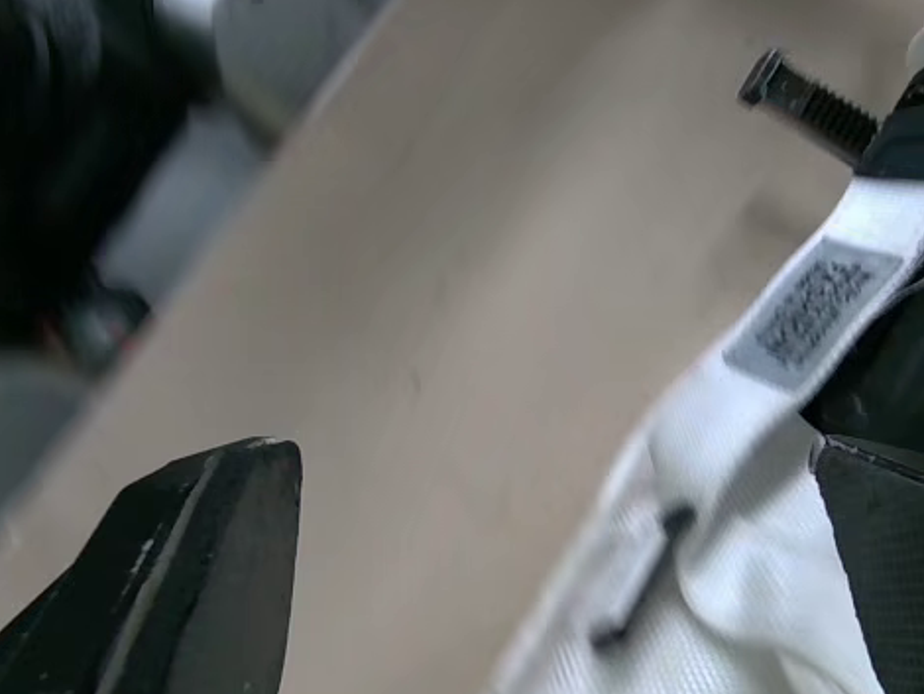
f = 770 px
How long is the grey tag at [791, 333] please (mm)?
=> 37 millimetres
